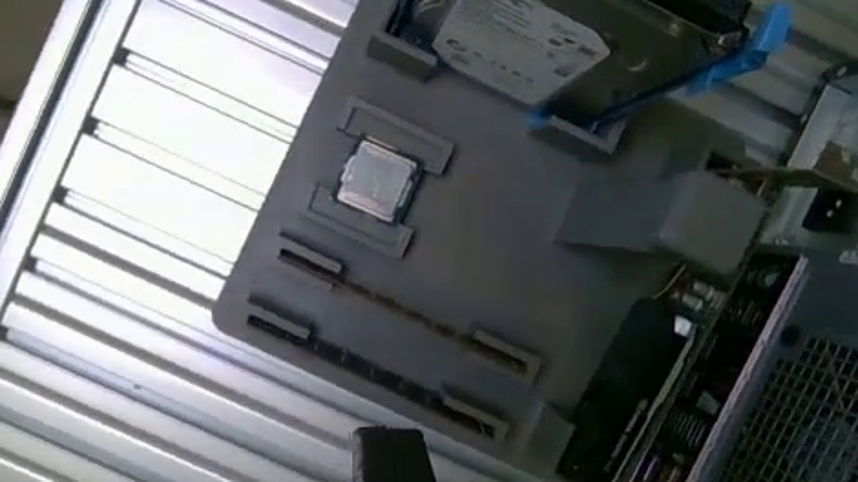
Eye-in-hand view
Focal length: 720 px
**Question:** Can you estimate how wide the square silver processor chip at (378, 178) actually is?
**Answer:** ~3.5 centimetres

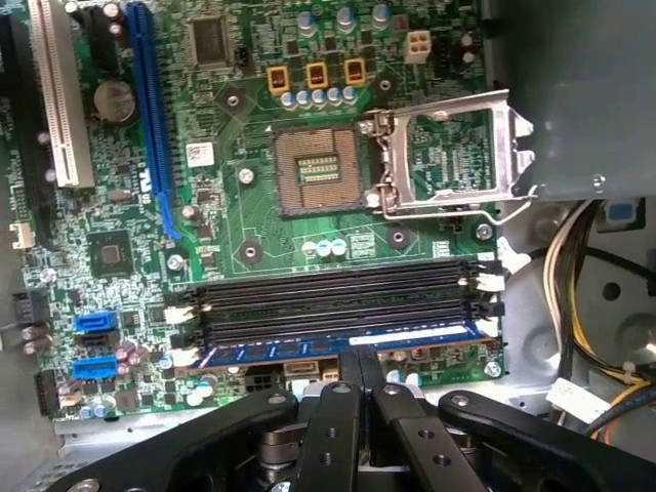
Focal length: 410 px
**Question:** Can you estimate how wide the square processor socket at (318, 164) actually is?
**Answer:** ~4.0 centimetres

